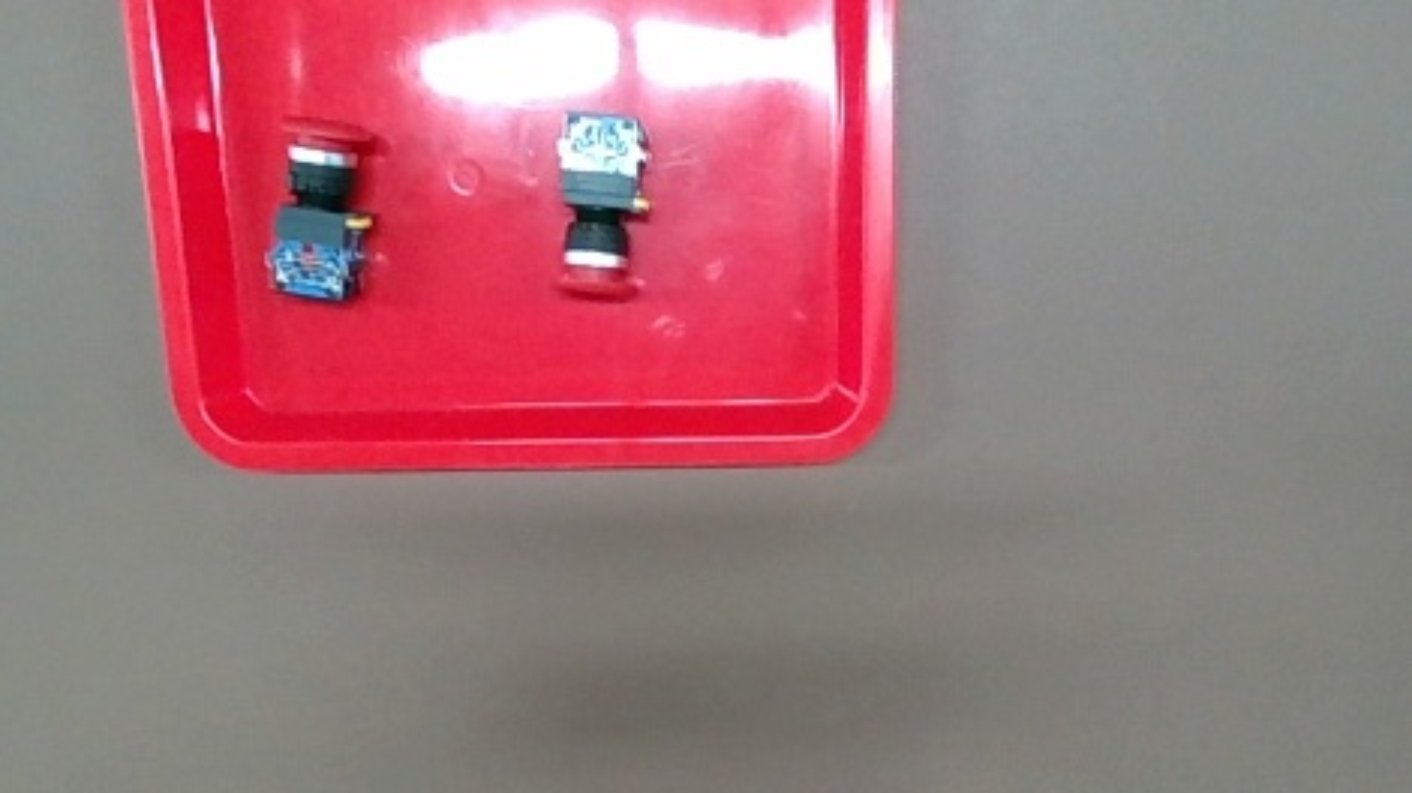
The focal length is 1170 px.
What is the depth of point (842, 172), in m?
0.539
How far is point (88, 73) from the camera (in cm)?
52.7
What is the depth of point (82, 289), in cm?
54.9
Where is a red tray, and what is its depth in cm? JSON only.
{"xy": [443, 1], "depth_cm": 52.2}
